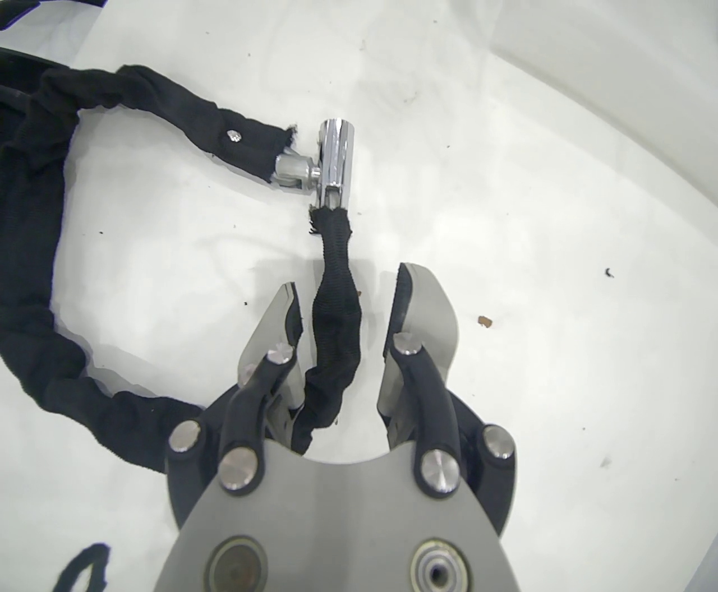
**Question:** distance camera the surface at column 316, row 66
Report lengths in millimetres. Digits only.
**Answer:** 148

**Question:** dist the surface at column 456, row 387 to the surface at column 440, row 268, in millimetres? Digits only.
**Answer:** 70

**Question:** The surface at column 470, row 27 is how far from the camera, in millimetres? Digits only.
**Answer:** 152

